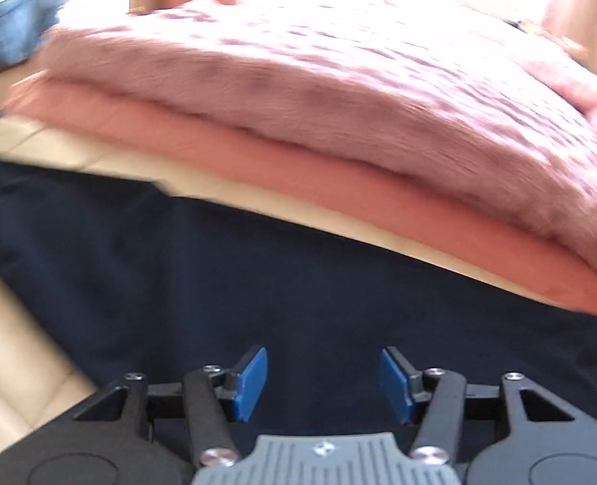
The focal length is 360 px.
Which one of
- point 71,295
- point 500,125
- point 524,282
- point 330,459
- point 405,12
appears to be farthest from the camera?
point 405,12

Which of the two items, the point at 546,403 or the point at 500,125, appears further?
the point at 500,125

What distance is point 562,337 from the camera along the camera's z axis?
27.8cm

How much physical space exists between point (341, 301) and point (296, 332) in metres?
0.049

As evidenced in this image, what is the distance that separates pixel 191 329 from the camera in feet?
0.833

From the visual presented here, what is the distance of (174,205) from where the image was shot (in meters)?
0.352

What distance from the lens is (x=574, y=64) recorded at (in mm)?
981

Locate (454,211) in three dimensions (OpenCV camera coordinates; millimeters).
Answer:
(184, -40, 397)

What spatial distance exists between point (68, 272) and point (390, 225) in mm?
329

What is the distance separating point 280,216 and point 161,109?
0.921ft

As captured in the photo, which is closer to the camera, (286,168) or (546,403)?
(546,403)

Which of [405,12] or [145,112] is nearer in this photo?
[145,112]

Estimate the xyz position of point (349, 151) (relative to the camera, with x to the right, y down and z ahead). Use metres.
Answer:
(0.059, -0.108, 0.414)

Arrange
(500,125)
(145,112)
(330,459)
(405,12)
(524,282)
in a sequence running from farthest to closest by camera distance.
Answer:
(405,12) → (145,112) → (500,125) → (524,282) → (330,459)

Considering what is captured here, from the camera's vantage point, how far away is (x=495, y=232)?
1.269 feet

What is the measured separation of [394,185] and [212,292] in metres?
0.247

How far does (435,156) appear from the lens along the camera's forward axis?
38.4 centimetres

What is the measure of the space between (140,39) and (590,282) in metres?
0.750

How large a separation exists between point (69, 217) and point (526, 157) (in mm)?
525

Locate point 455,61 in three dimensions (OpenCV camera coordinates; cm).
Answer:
(42.8, -52.0, 84.5)

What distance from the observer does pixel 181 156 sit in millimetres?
445

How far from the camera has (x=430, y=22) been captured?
4.874 ft

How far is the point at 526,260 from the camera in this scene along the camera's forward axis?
363 mm
